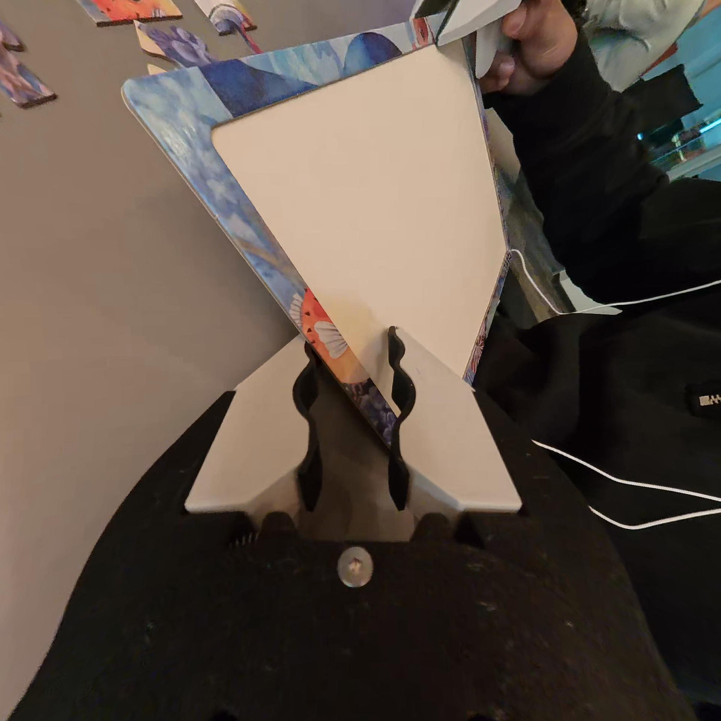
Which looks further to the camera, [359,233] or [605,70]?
[605,70]

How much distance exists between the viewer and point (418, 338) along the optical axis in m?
0.178

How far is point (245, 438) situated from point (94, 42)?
0.560 feet

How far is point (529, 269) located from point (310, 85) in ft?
9.702

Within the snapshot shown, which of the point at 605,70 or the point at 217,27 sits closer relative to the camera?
the point at 217,27

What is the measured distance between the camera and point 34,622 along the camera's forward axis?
3.07 inches

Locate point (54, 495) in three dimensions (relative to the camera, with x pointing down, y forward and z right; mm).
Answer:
(38, 86, -87)

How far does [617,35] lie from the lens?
1.262 metres

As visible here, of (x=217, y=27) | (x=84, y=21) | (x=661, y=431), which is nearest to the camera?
(x=84, y=21)

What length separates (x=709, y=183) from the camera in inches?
12.55

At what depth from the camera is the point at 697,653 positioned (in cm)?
16.1

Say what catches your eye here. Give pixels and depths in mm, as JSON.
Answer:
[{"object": "puzzle frame board", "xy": [359, 195], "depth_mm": 140}]

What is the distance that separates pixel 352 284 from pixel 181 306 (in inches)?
2.72

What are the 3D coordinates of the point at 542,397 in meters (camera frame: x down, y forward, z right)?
(0.029, 0.241, 0.145)

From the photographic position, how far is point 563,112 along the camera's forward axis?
30.6cm

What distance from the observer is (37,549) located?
0.267 feet

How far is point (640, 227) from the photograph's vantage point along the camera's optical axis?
33.6cm

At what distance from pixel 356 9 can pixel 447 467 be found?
1.234 feet
